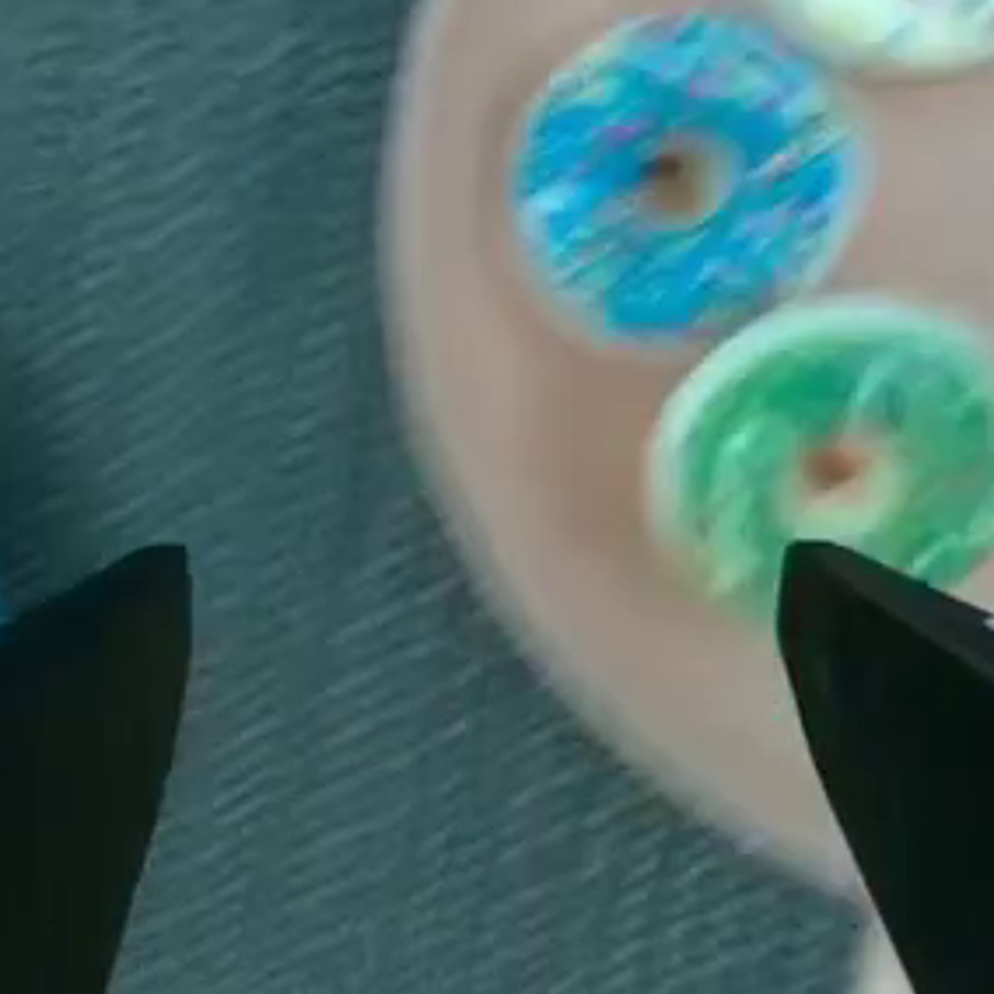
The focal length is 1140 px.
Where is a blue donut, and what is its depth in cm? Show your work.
Location: (687, 110)
Endpoints: (527, 250), (830, 99)
Size in the image = sqrt((830 - 527)**2 + (250 - 99)**2) = 339 px
Real size ~ 4.0 cm
Depth = focal length * real size / size in the image = 1140 * 4.0 / 339 = 13.5 cm
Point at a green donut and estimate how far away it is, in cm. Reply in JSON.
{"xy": [845, 425], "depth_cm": 13.3}
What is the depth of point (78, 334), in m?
0.184
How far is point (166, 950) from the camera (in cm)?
18.9
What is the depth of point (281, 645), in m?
0.179
